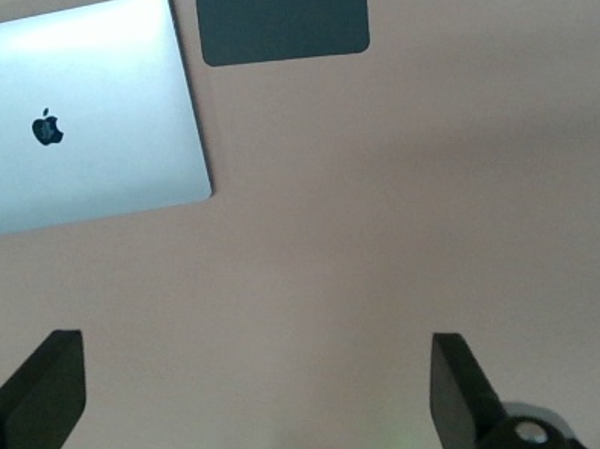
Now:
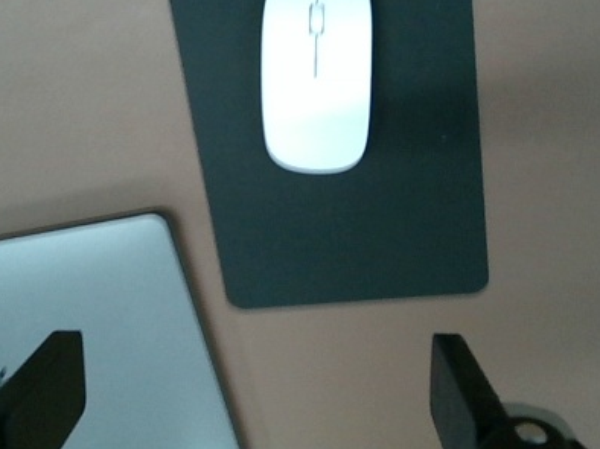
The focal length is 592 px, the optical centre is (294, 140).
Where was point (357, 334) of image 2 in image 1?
[287, 83]
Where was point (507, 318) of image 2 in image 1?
[382, 71]
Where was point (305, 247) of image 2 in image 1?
[255, 20]
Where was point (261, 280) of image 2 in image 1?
[226, 44]
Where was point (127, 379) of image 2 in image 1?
[132, 116]
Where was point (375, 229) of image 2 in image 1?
[300, 7]
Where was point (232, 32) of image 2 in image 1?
out of view
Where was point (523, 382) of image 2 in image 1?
[393, 118]
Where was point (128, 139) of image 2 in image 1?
out of view
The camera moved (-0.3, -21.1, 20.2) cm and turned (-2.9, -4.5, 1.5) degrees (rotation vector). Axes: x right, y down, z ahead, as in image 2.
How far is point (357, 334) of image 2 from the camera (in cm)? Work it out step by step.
In image 1: (287, 83)
Lens distortion: small
With the camera's turn undone = (287, 83) rotated by (2.9, 4.5, -1.5) degrees = (332, 52)
Shift in y = 52 - 334 = -282 px
Pixels from centre = 52 - 140 = -88 px
Depth = (focal length × move down - pixels from centre × move ahead) / shift = (592 × (-21.1) - (-88) × 20.2) / (-282) = (-12491.2 - (-1777.6)) / (-282) = -10713.6 / (-282) = 38.0 cm
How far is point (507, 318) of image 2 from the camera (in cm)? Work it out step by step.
In image 1: (382, 71)
Lens distortion: small
With the camera's turn undone = (382, 71) rotated by (2.9, 4.5, -1.5) degrees = (429, 36)
Shift in y = 36 - 318 = -282 px
Pixels from centre = 36 - 140 = -104 px
Depth = (focal length × move down - pixels from centre × move ahead) / shift = (592 × (-21.1) - (-104) × 20.2) / (-282) = (-12491.2 - (-2100.8)) / (-282) = -10390.4 / (-282) = 36.8 cm
